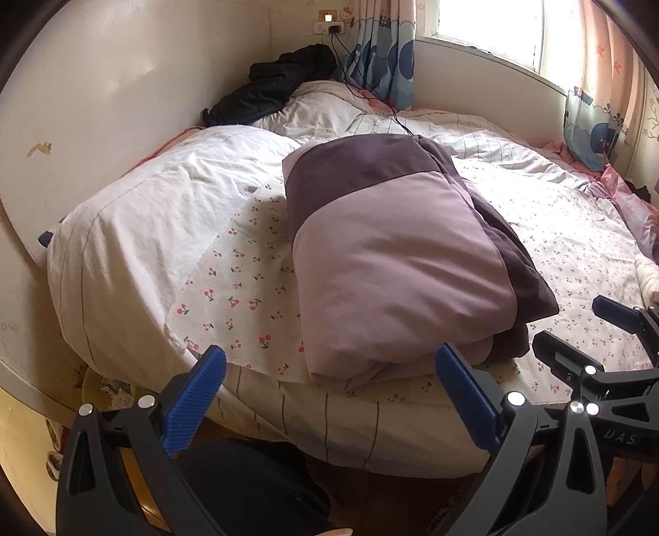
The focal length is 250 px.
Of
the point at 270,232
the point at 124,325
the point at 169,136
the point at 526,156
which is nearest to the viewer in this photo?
the point at 124,325

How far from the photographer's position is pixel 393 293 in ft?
0.603

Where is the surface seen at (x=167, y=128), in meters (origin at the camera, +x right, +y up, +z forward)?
(-0.478, 0.429, 0.535)

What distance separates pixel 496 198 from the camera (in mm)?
527

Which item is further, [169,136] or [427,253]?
[169,136]

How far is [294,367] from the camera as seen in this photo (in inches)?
10.12

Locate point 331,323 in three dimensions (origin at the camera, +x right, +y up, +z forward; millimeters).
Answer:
(1, -36, 190)

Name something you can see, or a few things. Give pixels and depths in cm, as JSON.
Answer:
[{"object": "white quilt", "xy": [157, 215], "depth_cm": 28.8}]

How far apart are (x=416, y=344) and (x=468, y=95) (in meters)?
1.255

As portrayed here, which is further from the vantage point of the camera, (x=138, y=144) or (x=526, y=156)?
(x=526, y=156)

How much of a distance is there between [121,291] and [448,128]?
1108 mm

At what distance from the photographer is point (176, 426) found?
61 millimetres

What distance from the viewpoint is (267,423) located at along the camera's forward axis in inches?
9.80

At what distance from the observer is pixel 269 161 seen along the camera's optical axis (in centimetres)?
51.8

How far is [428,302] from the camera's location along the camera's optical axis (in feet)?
0.582

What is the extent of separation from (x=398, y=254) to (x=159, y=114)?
2.479 feet

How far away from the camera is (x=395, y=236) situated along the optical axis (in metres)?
0.198

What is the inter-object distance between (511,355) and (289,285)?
11.38 inches
